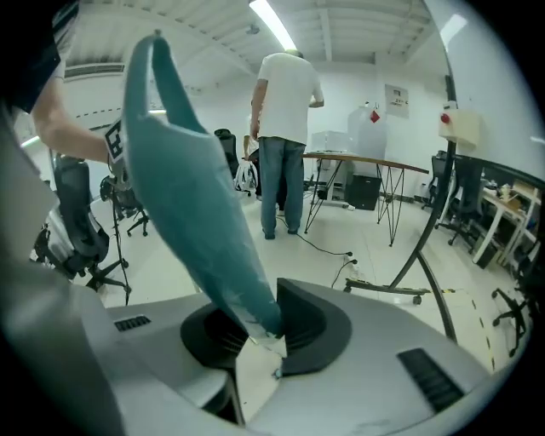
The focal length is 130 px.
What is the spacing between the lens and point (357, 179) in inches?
58.40

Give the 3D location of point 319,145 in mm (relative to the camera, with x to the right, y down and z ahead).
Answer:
(631, -895, 1445)

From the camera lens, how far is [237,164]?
1.978m

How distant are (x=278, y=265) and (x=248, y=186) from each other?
4.262 feet

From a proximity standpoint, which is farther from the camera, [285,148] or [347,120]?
[347,120]

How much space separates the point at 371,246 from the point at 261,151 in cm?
125.0

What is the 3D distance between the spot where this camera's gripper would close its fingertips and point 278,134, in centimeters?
91.9

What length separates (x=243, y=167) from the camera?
1759 millimetres

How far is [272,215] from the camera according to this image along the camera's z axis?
1107 millimetres

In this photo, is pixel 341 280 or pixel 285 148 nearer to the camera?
pixel 341 280

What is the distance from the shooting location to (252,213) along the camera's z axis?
1.703 meters

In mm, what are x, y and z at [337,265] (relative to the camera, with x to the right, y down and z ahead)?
(502, 365, 853)

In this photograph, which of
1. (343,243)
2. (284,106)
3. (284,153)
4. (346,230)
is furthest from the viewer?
(346,230)

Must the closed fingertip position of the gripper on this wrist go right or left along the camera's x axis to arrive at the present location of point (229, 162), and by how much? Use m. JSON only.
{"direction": "left", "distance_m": 0.637}

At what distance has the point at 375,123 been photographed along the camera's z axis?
4.360 feet

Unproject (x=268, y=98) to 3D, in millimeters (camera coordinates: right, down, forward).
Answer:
(-7, -817, 708)

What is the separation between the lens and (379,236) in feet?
3.522

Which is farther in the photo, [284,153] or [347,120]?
[347,120]

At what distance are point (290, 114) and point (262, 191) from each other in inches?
24.22

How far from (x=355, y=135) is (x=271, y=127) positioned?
65.54 inches

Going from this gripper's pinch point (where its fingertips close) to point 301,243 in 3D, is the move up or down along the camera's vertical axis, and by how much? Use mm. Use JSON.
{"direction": "down", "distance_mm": 189}

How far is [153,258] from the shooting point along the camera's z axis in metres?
0.969

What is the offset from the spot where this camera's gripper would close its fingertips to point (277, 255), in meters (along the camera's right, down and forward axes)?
(0.066, 0.265, 0.890)

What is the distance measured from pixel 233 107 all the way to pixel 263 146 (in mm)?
2782

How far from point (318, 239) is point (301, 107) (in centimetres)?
108.8

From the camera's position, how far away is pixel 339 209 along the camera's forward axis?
65.70 inches

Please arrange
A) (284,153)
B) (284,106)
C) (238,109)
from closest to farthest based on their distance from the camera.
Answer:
(284,106) < (284,153) < (238,109)
